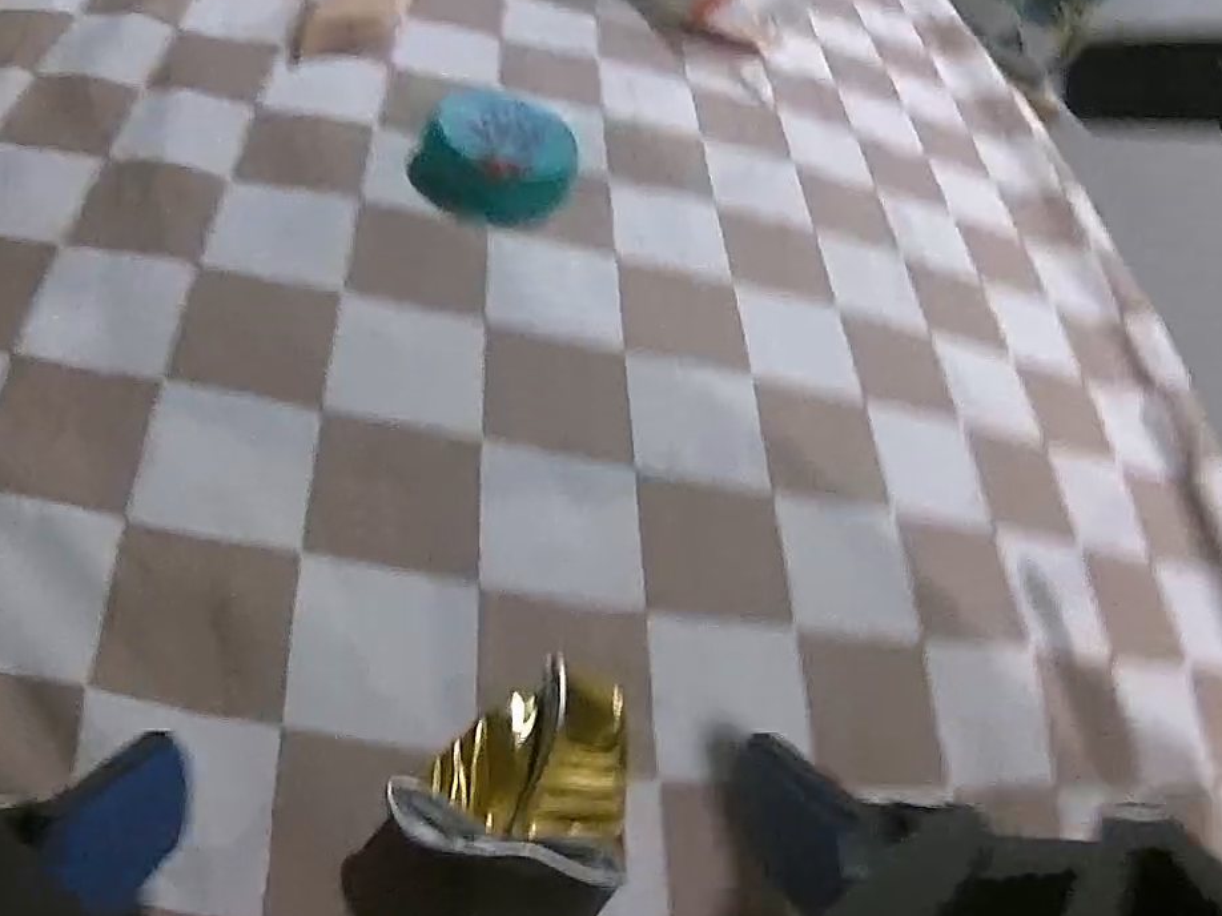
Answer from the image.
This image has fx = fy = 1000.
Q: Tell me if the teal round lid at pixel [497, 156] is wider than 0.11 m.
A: Nope
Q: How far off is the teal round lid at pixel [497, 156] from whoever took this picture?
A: 27.8 cm
